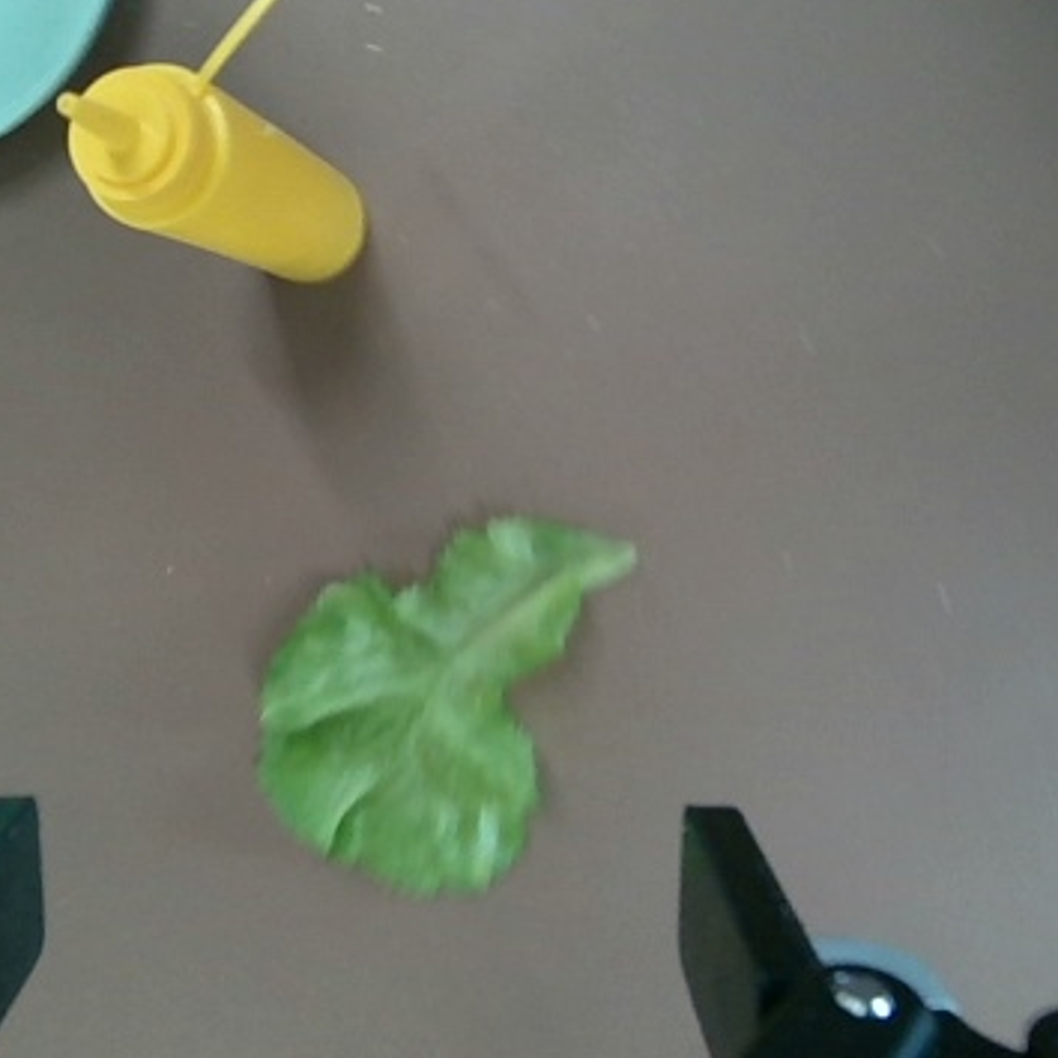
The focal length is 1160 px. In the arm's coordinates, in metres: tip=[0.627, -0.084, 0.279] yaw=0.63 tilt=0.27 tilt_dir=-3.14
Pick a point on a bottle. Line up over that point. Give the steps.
Bottle: pixel (222, 186)
Where the gripper would land: (575, 605)
Offset right in the image ~ -0.088 m
Offset up in the image ~ 0.134 m
Image right, in the arm's axes = (cos(yaw), sin(yaw)) = (cos(0.63), sin(0.63)) = (0.808, 0.589)
Image up, in the arm's axes = (-sin(yaw), cos(yaw)) = (-0.589, 0.808)
Move = offset right * image right + offset up * image up = -0.088 * (0.808, 0.589) + 0.134 * (-0.589, 0.808) = (-0.150, 0.056) m
Target = tip + move = (0.627, -0.084) + (-0.150, 0.056) = (0.477, -0.028) m
Distance to move = sqrt((-0.150)**2 + 0.056**2) = 0.160 m
Already lined up (within 0.02 m)? 0.160 >= 0.02, so no
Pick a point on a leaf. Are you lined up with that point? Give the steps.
Leaf: pixel (425, 706)
Where the gripper would land: (575, 605)
Offset right in the image ~ -0.059 m
Offset up in the image ~ -0.040 m
Image right, in the arm's axes = (cos(yaw), sin(yaw)) = (cos(0.63), sin(0.63)) = (0.808, 0.589)
Image up, in the arm's axes = (-sin(yaw), cos(yaw)) = (-0.589, 0.808)
Move = offset right * image right + offset up * image up = -0.059 * (0.808, 0.589) + (-0.040) * (-0.589, 0.808) = (-0.024, -0.067) m
Target = tip + move = (0.627, -0.084) + (-0.024, -0.067) = (0.603, -0.151) m
Distance to move = sqrt((-0.024)**2 + (-0.067)**2) = 0.071 m
Lined up (within 0.02 m)? 0.071 >= 0.02, so no
